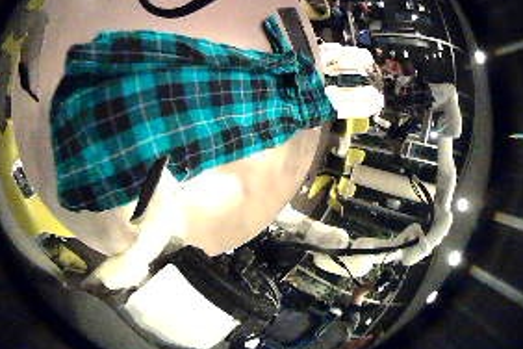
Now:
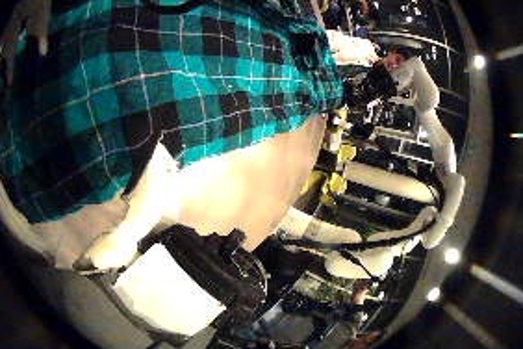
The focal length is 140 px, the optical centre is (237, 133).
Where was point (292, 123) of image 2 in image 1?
[276, 141]
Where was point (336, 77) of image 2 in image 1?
[323, 97]
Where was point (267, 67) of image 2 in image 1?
[255, 105]
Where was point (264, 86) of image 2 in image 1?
[253, 118]
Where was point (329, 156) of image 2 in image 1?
[336, 160]
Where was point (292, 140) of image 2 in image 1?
[281, 152]
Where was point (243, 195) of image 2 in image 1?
[241, 193]
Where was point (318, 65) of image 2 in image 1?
[301, 93]
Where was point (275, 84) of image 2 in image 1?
[262, 115]
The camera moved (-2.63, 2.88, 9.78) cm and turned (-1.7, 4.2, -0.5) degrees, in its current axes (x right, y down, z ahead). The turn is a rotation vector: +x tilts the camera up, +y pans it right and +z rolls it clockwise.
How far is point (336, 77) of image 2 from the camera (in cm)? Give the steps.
In image 1: (323, 97)
Lens distortion: too large to triangulate
Estimated depth ~ 28.6 cm
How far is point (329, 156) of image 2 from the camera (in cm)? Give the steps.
In image 1: (336, 160)
Lens distortion: too large to triangulate
Estimated depth ~ 295.6 cm
